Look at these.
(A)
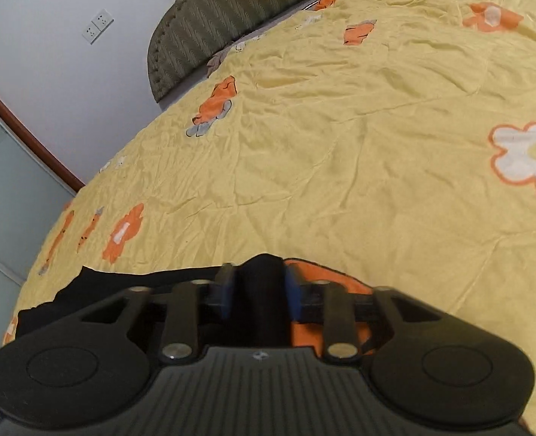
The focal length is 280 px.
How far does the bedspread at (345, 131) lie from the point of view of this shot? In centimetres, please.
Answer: 19.9
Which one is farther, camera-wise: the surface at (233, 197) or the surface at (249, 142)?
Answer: surface at (249, 142)
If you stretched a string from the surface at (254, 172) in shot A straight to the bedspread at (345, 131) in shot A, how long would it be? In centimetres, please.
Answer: 8.3
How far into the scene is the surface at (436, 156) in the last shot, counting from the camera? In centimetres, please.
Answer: 13.9
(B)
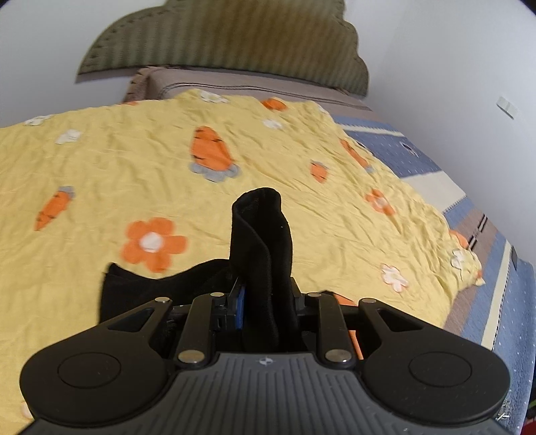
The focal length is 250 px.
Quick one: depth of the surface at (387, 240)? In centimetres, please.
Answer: 47.2
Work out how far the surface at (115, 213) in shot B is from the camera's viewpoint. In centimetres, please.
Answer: 32.2
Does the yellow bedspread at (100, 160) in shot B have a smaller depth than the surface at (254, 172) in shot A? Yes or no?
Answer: No.
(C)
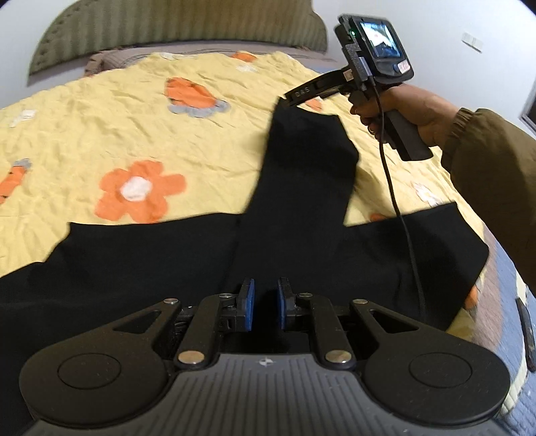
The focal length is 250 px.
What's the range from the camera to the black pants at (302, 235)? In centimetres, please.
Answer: 21.6
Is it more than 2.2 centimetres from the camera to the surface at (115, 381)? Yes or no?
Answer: Yes.
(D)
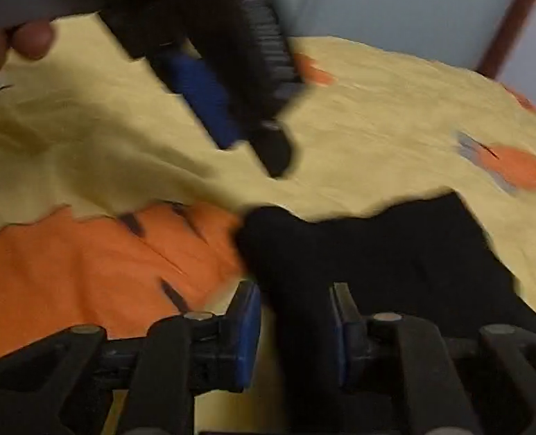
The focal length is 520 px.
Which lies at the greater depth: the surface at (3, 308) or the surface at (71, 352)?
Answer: surface at (3, 308)
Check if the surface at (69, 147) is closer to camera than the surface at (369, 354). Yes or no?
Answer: No.
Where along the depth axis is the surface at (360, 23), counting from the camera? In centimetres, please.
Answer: 100.4
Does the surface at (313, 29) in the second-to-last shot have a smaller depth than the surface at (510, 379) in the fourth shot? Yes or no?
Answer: No.
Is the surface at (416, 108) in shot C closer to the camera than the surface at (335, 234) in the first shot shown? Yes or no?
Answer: No.
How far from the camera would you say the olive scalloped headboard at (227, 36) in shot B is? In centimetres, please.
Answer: 98.1
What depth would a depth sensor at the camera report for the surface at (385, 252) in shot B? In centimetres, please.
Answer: 44.5
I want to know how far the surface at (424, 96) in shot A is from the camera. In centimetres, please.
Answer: 17.0
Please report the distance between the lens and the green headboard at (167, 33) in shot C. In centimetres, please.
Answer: 86.5
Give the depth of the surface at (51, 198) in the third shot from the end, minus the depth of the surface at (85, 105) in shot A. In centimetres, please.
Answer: -81.6
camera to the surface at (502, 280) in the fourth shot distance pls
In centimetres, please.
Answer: 30.0
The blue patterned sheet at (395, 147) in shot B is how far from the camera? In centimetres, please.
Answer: 106.7
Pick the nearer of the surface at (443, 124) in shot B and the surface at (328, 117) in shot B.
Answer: surface at (328, 117) in shot B
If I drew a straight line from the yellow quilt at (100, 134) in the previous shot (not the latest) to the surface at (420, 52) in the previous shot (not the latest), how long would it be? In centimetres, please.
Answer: 175.7
